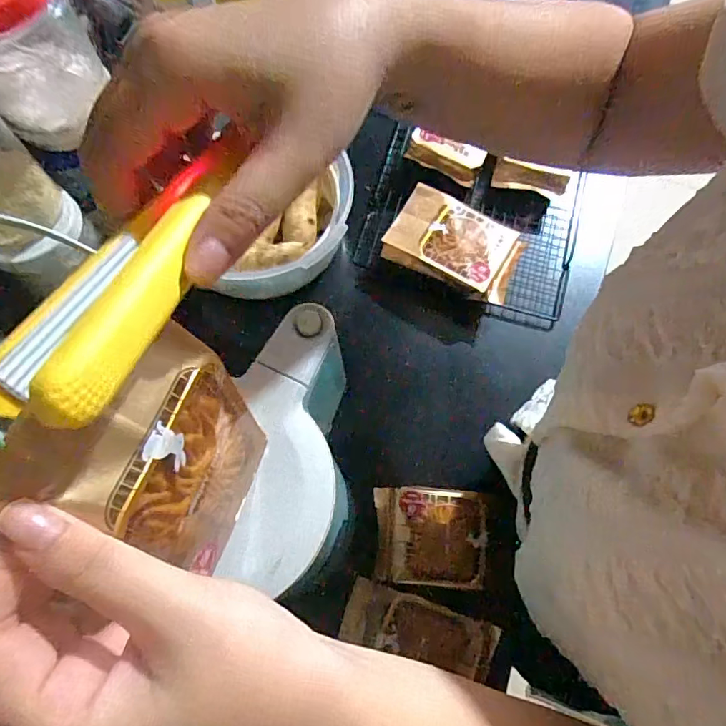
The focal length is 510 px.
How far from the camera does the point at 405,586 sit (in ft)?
1.50

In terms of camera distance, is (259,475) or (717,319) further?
(259,475)

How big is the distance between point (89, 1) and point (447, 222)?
39.1cm

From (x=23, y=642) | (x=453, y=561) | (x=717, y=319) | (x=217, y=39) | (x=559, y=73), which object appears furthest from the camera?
(x=453, y=561)

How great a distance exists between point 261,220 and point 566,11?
0.23m

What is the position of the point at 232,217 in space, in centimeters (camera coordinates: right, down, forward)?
(-4.4, -5.0, 17.6)

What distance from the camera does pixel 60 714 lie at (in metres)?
0.14

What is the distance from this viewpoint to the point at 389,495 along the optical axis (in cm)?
49.3

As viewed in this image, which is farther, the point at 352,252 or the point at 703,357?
the point at 352,252

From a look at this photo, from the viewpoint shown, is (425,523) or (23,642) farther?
(425,523)

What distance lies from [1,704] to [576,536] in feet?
0.74

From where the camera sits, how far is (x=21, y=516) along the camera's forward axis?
0.490 feet

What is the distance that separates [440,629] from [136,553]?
36.7 cm

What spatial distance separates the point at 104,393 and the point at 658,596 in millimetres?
216

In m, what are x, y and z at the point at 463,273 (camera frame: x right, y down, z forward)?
(0.110, -0.097, 0.558)

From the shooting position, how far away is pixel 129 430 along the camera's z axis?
0.18 metres

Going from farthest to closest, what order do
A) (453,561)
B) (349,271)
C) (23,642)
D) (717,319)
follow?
(349,271), (453,561), (717,319), (23,642)

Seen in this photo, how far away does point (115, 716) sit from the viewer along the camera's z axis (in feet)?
0.46

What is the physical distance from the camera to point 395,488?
497 millimetres

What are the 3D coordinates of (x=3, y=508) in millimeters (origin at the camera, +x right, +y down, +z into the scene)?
(-105, 43, 148)

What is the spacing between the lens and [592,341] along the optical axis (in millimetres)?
263

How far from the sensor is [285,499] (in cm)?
27.5

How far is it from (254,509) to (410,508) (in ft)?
0.81
